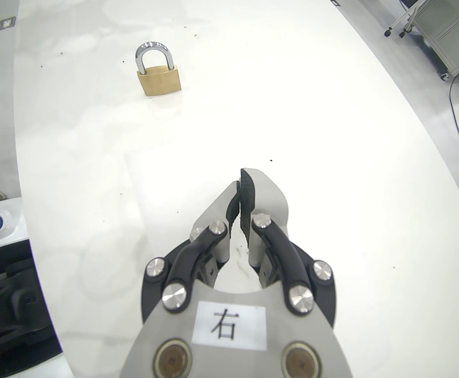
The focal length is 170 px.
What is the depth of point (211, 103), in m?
0.226
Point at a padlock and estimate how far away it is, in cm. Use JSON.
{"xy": [158, 80], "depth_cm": 19.7}
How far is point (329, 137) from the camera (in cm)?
24.4
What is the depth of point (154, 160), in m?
0.192
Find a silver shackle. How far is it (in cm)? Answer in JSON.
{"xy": [147, 46], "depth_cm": 16.1}
